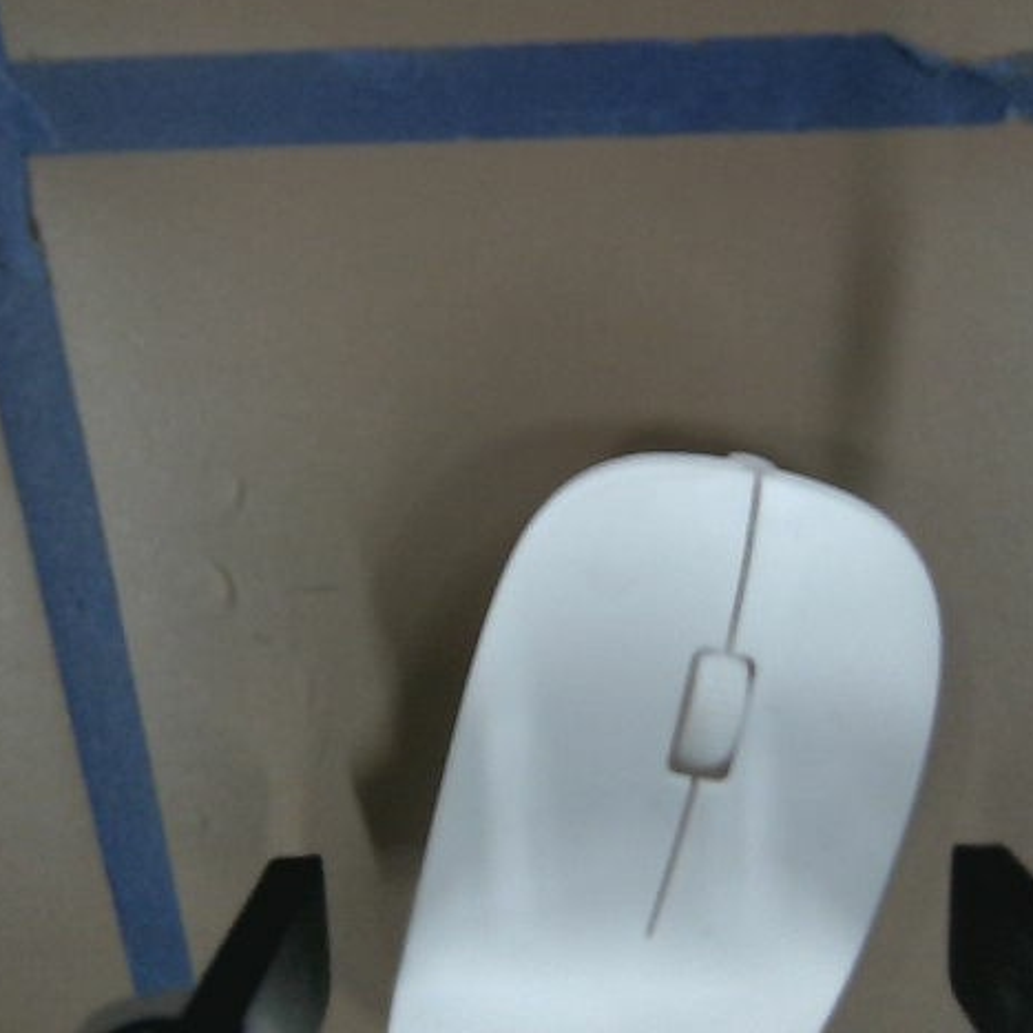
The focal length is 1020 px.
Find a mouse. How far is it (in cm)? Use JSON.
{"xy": [686, 766], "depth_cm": 12.2}
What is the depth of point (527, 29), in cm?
11.1
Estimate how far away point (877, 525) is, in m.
0.118
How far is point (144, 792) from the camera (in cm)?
14.7
